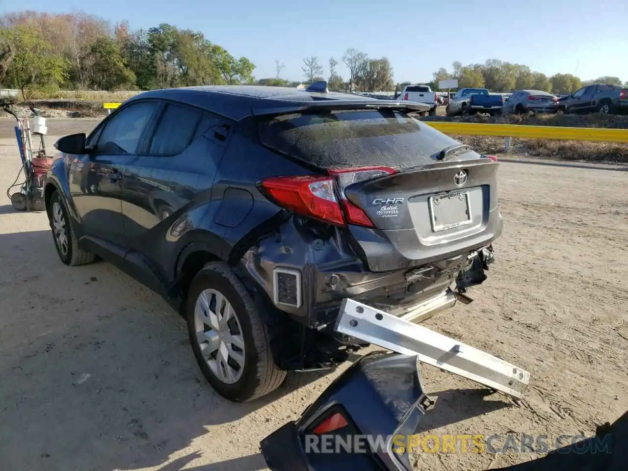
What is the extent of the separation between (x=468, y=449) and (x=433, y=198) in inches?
54.1

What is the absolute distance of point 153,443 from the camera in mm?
2699

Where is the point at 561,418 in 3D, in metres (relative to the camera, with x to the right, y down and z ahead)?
(1.44, 1.06, 2.86)

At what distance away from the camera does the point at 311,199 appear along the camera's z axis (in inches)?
96.4

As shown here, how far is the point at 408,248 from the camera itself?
104 inches

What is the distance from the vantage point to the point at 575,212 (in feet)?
24.2

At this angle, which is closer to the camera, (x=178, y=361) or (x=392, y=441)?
(x=392, y=441)

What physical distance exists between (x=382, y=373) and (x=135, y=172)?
99.6 inches

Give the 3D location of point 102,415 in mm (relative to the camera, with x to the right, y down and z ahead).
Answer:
(-1249, 1060, 2902)

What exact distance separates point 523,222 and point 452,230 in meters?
4.47

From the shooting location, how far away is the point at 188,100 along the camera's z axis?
11.5 feet

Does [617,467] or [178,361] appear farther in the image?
[178,361]

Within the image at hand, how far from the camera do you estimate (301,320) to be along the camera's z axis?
2.53 meters

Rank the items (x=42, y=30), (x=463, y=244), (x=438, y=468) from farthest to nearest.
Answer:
(x=42, y=30), (x=463, y=244), (x=438, y=468)

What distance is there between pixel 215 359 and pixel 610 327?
10.0 feet

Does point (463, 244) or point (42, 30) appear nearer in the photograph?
point (463, 244)

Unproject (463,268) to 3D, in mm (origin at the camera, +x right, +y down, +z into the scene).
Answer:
(968, 214, 3180)

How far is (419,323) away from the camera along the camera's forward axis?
351 centimetres

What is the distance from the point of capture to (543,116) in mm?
22906

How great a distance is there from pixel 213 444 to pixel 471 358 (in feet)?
4.85

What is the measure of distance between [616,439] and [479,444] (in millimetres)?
1180

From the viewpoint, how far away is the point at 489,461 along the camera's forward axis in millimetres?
2557

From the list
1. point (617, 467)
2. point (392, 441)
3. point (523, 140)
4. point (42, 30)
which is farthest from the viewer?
point (42, 30)
